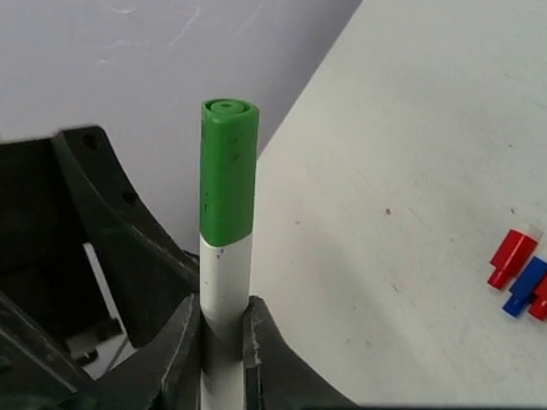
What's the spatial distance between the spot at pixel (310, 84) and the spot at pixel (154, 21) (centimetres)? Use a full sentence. The 3D distance between the spot at pixel (310, 84) and the spot at pixel (154, 21) comes to 18.6 cm.
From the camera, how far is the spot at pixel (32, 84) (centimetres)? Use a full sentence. The distance from the camera to the spot at pixel (32, 84) is 57.0 cm.
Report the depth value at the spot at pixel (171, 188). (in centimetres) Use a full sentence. The distance from the camera to the spot at pixel (171, 188) is 67.8 cm.
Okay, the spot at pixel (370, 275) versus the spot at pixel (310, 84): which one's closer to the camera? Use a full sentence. For the spot at pixel (370, 275) versus the spot at pixel (310, 84), closer to the camera is the spot at pixel (370, 275).
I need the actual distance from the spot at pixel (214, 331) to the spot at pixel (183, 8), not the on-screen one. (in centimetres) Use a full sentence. The 3D distance between the spot at pixel (214, 331) and the spot at pixel (183, 8) comes to 51.8 cm.
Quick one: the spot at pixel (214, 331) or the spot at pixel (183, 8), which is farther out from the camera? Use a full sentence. Comparing the spot at pixel (214, 331) and the spot at pixel (183, 8), the more distant object is the spot at pixel (183, 8).
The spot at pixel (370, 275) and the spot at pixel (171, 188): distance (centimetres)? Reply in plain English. Straight-line distance, the spot at pixel (370, 275) to the spot at pixel (171, 188): 35.9 cm.
